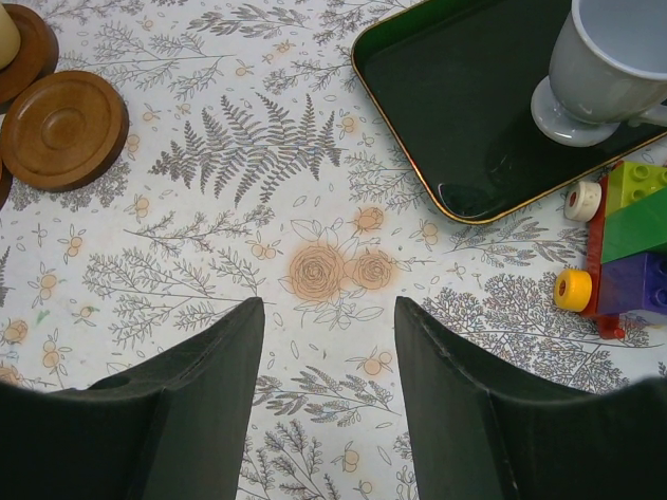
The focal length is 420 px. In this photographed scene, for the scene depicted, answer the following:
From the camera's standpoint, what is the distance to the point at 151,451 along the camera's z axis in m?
0.058

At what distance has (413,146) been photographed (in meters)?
0.319

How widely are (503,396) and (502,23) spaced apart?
0.363 m

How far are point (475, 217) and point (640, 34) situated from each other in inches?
5.62

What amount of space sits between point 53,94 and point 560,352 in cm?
45.1

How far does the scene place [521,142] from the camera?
311 mm

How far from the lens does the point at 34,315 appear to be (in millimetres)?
317

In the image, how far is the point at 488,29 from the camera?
0.338m

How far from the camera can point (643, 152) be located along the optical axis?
30.2cm

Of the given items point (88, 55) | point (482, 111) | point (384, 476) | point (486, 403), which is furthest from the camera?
point (88, 55)

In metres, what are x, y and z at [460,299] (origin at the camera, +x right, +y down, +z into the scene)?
(0.089, 0.035, 0.290)

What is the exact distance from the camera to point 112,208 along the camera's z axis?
0.334 m

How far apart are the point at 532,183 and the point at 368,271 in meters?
0.136

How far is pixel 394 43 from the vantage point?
341 millimetres

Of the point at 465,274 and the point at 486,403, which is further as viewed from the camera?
the point at 465,274

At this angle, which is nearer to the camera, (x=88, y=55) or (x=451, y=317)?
(x=451, y=317)

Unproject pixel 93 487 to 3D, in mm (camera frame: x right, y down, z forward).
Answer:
(-30, 29, 50)

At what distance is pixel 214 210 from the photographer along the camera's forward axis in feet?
1.065

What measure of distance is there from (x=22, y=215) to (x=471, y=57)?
0.390 metres

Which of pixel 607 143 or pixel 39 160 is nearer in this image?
pixel 607 143

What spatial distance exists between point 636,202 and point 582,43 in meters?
0.093

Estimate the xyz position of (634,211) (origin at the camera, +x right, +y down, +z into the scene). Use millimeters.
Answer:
(172, -22, 235)

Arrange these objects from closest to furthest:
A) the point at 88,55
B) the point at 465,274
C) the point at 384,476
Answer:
the point at 384,476, the point at 465,274, the point at 88,55
